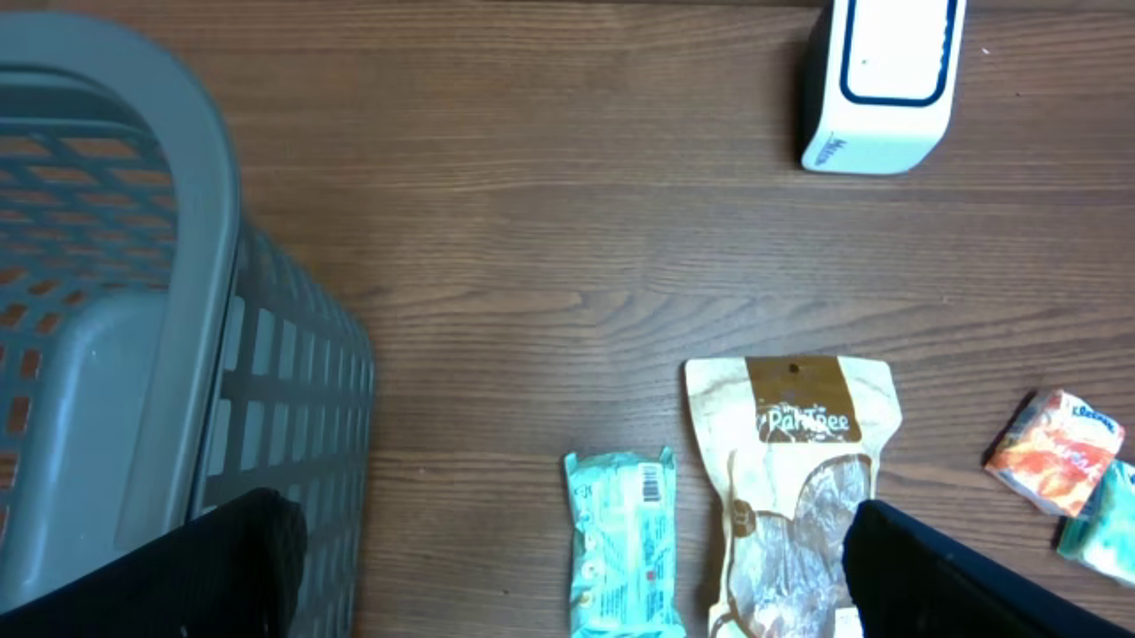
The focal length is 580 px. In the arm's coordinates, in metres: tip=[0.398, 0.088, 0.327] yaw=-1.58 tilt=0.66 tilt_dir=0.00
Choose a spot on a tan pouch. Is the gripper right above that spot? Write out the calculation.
Tan pouch: at (798, 415)
Where the gripper would land: (570, 459)
Error right in the image ≈ 0.155 m
Error up in the image ≈ 0.031 m
Image right, in the arm's axes = (cos(yaw), sin(yaw)) = (cos(-1.58), sin(-1.58)) = (-0.009, -1.000)
Image up, in the arm's axes = (-sin(yaw), cos(yaw)) = (1.000, -0.009)
Move = error right × image right + error up × image up = 0.155 × (-0.009, -1.000) + 0.031 × (1.000, -0.009) = (0.030, -0.155) m
Target = tip + move = (0.398, 0.088) + (0.030, -0.155) = (0.428, -0.067) m
Length of the move = √(0.030² + (-0.155)²) = 0.158 m
Lined up (within 0.02 m)? 0.158 ≥ 0.02, so no
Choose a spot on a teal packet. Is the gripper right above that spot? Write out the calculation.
Teal packet: at (621, 484)
Where the gripper would land: (570, 459)
Error right in the image ≈ 0.035 m
Error up in the image ≈ -0.016 m
Image right, in the arm's axes = (cos(yaw), sin(yaw)) = (cos(-1.58), sin(-1.58)) = (-0.009, -1.000)
Image up, in the arm's axes = (-sin(yaw), cos(yaw)) = (1.000, -0.009)
Move = error right × image right + error up × image up = 0.035 × (-0.009, -1.000) + (-0.016) × (1.000, -0.009) = (-0.016, -0.035) m
Target = tip + move = (0.398, 0.088) + (-0.016, -0.035) = (0.382, 0.053) m
Length of the move = √((-0.016)² + (-0.035)²) = 0.038 m
Lined up (within 0.02 m)? 0.038 ≥ 0.02, so no
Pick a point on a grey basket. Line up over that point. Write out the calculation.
Grey basket: at (187, 362)
Where the gripper would land: (570, 459)
Error right in the image ≈ -0.087 m
Error up in the image ≈ 0.031 m
Image right, in the arm's axes = (cos(yaw), sin(yaw)) = (cos(-1.58), sin(-1.58)) = (-0.009, -1.000)
Image up, in the arm's axes = (-sin(yaw), cos(yaw)) = (1.000, -0.009)
Move = error right × image right + error up × image up = -0.087 × (-0.009, -1.000) + 0.031 × (1.000, -0.009) = (0.032, 0.087) m
Target = tip + move = (0.398, 0.088) + (0.032, 0.087) = (0.430, 0.175) m
Length of the move = √(0.032² + 0.087²) = 0.093 m
Lined up already (within 0.02 m)? 0.093 ≥ 0.02, so no
